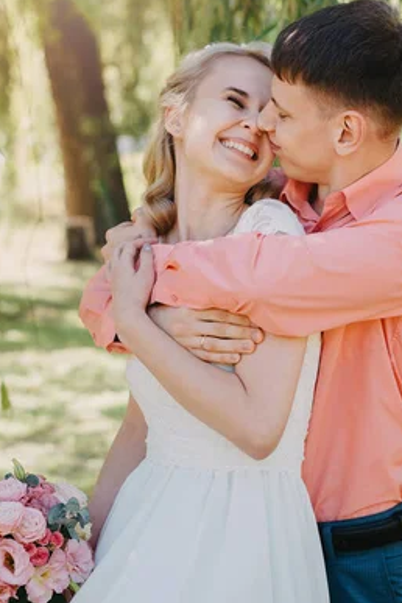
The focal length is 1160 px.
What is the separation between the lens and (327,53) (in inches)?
76.7

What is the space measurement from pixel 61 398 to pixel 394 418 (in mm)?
6133

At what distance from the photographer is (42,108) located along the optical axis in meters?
14.7

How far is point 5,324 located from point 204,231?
8060 mm

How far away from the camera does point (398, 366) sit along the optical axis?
78.8 inches

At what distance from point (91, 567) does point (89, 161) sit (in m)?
10.2

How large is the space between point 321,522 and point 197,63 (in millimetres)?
924

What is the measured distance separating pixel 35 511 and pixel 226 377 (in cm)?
41

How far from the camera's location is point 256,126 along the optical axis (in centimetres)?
216

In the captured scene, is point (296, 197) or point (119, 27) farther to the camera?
point (119, 27)

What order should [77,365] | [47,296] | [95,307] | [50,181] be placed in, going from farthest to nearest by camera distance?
[50,181] → [47,296] → [77,365] → [95,307]

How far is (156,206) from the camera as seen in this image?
235 centimetres

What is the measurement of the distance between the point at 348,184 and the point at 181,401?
48 centimetres

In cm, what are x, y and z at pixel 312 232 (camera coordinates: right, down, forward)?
(20, -12, 209)

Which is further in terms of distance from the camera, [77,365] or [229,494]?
[77,365]

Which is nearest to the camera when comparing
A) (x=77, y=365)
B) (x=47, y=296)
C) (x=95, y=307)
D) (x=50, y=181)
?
(x=95, y=307)

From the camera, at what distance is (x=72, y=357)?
923 centimetres

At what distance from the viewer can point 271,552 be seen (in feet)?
6.37

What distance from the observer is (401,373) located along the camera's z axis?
2008mm

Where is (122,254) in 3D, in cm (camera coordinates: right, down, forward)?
(-15, -9, 216)

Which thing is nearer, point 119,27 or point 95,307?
point 95,307

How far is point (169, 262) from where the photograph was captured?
2034mm

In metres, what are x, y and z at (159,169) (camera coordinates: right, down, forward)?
(-0.09, -0.27, 2.41)
